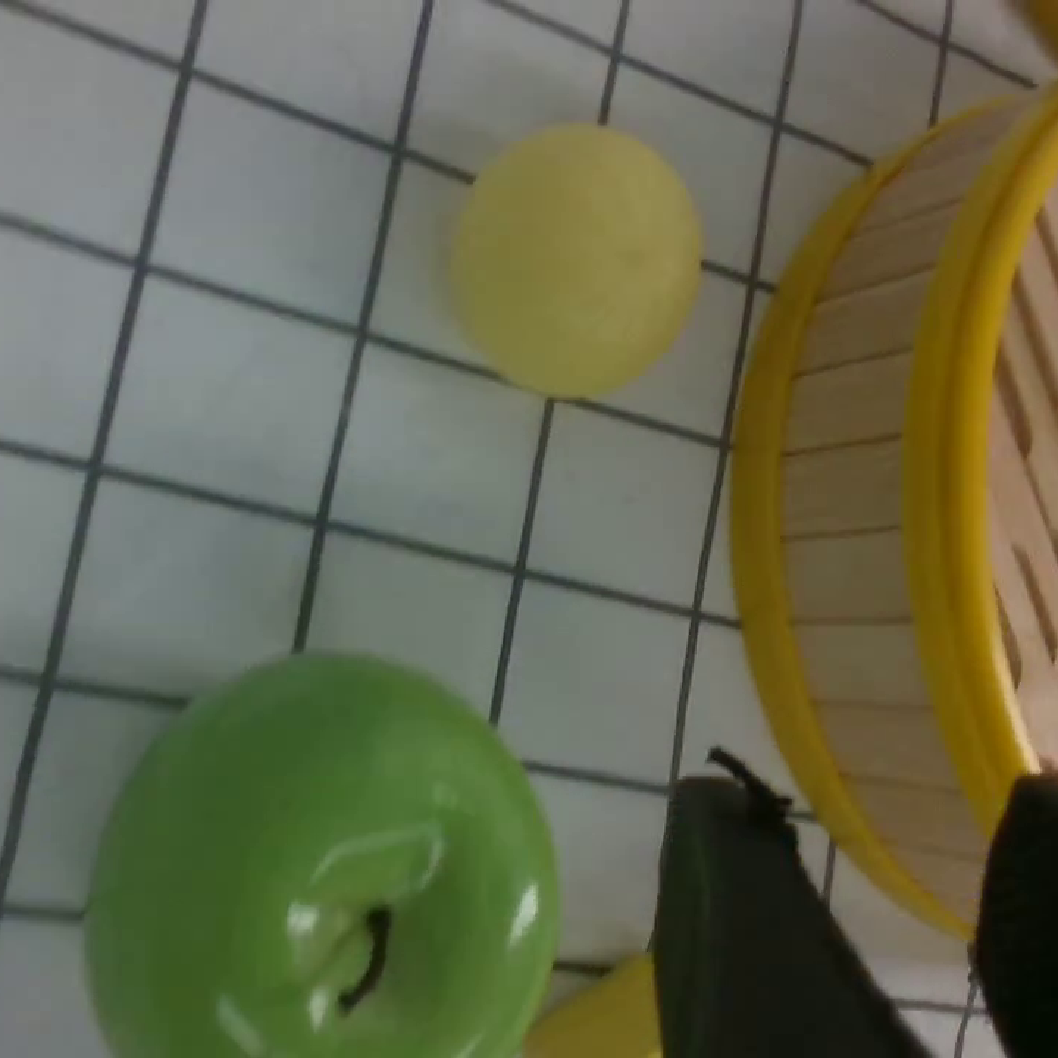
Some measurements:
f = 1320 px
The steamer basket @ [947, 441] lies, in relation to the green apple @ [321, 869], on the right side of it in the image.
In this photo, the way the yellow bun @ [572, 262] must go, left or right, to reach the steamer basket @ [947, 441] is right.
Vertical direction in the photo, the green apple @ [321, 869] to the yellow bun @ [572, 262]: up.
